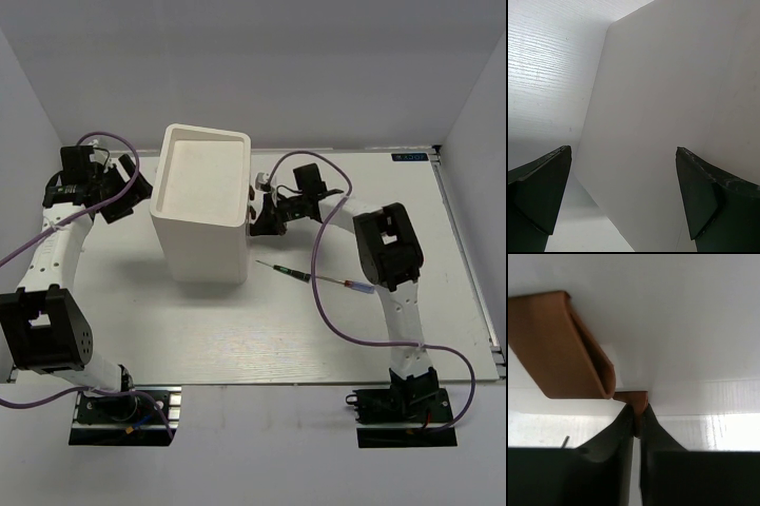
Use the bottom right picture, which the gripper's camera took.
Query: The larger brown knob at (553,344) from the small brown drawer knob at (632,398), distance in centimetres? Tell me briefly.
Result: Roughly 7.2 cm.
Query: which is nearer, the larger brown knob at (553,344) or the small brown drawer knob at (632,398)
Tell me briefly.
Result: Going with the larger brown knob.
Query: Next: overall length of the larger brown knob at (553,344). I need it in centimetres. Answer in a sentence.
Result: I'd say 3.3 cm.
